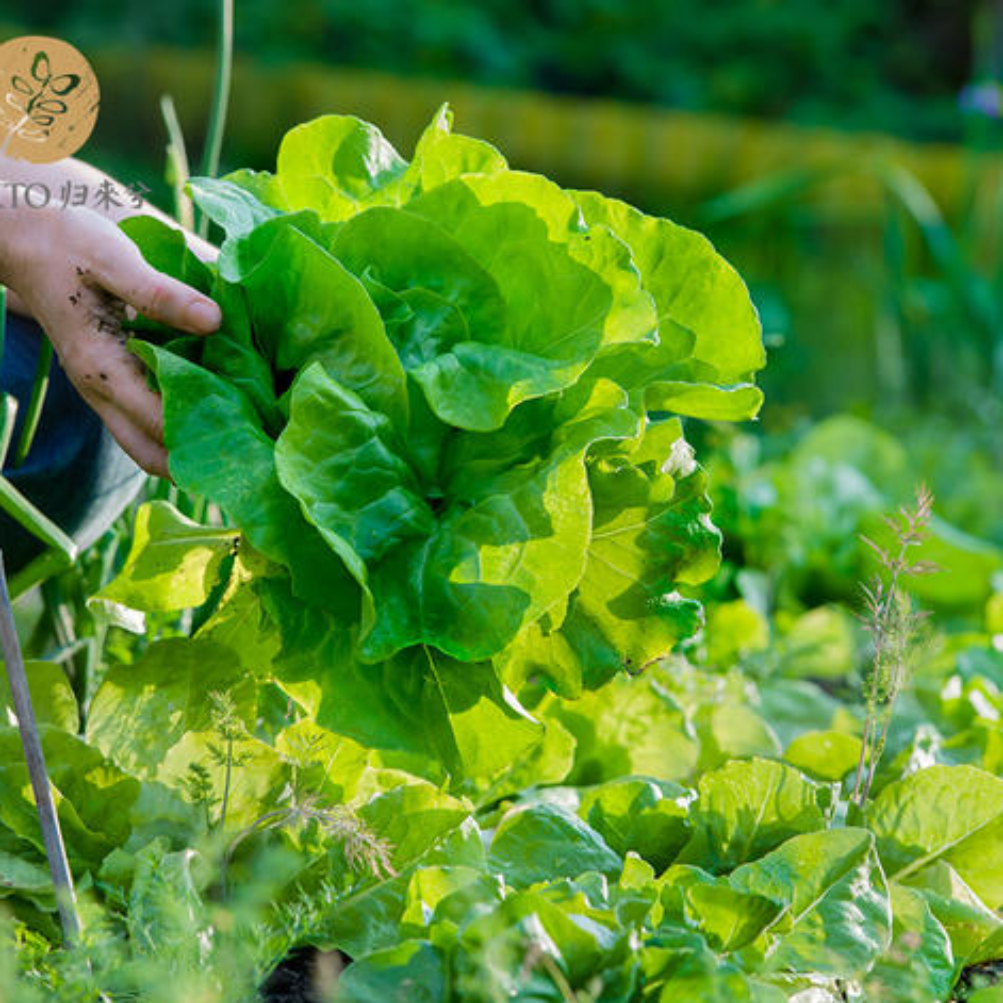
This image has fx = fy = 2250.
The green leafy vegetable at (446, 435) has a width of 12 inches.
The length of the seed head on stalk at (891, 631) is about 6 inches.
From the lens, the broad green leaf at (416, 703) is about 39 inches away.
